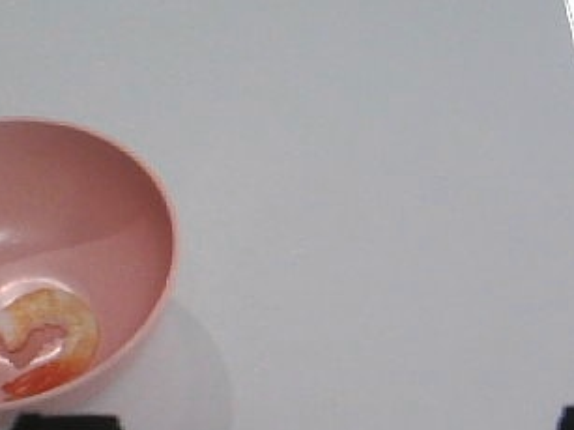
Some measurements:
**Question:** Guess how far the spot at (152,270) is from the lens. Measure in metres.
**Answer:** I'd estimate 0.380 metres.

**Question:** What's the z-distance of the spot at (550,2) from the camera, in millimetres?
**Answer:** 549 millimetres, roughly.

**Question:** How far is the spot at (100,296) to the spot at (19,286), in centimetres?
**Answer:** Approximately 3.5 centimetres.

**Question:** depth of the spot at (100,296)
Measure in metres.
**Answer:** Estimated at 0.398 metres.

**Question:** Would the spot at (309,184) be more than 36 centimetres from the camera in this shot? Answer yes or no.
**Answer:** yes

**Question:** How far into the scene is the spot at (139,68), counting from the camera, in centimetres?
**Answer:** The camera is 49.6 centimetres from the spot at (139,68).

